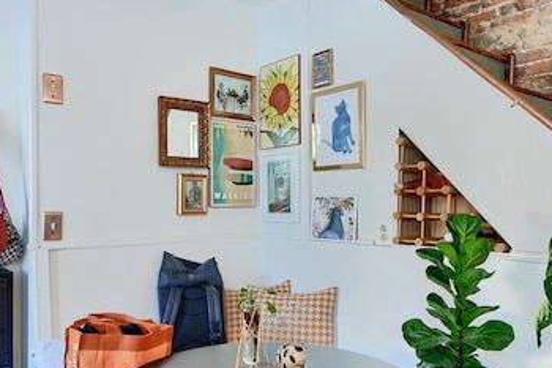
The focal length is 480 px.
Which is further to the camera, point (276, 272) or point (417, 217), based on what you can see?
point (276, 272)

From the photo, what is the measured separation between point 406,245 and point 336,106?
846mm

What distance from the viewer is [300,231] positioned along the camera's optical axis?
2.84m

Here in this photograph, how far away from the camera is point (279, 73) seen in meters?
3.00

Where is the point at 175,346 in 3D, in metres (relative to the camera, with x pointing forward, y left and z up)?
(2.43, 0.53, -0.85)

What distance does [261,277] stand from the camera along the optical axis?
304 cm

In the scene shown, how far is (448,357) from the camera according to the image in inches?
69.7

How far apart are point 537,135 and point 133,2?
2043 mm

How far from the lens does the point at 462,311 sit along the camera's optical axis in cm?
175

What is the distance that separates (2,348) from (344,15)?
2.38 metres

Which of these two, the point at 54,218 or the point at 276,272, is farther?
the point at 276,272

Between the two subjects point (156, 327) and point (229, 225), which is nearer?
point (156, 327)

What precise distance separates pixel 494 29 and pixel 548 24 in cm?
26

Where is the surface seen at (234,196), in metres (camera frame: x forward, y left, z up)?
(2.99, 0.27, -0.08)

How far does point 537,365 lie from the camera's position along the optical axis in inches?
71.7

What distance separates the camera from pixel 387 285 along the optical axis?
91.7 inches

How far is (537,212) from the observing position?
6.24 ft

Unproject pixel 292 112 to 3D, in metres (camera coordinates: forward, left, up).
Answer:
(2.90, -0.09, 0.42)

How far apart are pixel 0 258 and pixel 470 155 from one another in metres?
2.16

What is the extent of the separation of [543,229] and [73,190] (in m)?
2.06

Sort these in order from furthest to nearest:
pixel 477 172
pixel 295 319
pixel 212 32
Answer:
1. pixel 212 32
2. pixel 295 319
3. pixel 477 172

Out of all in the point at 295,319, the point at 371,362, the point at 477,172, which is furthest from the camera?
the point at 295,319

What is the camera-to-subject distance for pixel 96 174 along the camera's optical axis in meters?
2.41
